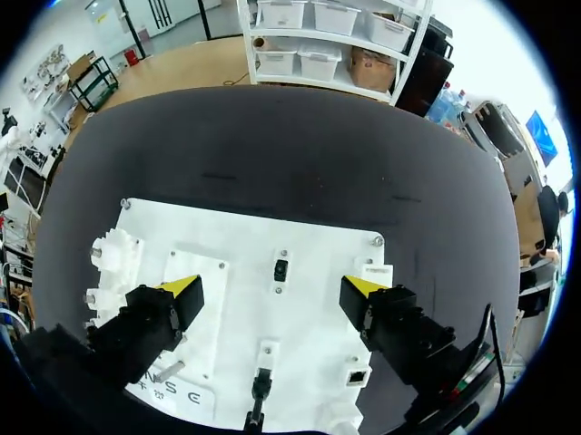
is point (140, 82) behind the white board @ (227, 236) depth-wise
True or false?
True
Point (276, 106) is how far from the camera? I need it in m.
Estimated at 0.239 meters.
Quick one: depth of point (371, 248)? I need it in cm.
16.1 centimeters.
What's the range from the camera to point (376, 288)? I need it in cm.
The depth is 8.2 centimeters.
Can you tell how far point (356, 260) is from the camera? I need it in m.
Maybe 0.157 meters.
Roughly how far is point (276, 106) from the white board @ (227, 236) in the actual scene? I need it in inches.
About 7.4 inches, straight-line.
